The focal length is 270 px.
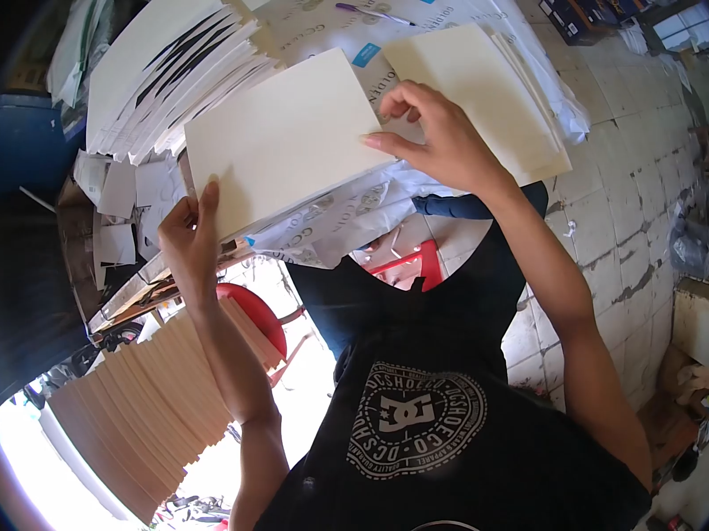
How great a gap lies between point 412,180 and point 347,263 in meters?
0.249

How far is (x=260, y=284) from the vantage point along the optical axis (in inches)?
45.05

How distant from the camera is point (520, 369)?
107.3cm

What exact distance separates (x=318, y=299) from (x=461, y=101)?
41.4cm

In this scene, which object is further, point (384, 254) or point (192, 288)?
point (384, 254)

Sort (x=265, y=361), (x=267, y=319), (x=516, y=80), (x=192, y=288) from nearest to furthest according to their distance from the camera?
(x=192, y=288) < (x=516, y=80) < (x=265, y=361) < (x=267, y=319)

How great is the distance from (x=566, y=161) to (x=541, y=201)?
0.211 meters

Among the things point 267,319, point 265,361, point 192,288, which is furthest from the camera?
point 267,319

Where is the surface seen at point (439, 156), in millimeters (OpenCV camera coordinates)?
(71, -94, 211)

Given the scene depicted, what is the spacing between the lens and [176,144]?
337 mm

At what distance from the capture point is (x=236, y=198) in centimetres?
26.6

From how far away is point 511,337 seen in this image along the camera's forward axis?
1.047m

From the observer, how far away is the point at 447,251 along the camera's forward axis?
1.006 metres

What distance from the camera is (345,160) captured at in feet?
0.827

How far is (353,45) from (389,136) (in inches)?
9.70

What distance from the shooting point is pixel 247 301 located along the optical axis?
0.636 meters

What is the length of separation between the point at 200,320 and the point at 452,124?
31.2 cm

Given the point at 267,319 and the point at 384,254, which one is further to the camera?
the point at 384,254

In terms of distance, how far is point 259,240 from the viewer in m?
0.413

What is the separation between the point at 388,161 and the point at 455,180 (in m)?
0.068

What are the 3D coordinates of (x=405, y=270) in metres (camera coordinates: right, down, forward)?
(0.197, 0.019, 1.036)

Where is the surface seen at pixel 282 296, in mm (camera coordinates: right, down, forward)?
(-307, 132, 1120)

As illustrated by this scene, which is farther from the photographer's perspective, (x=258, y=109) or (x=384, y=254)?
(x=384, y=254)
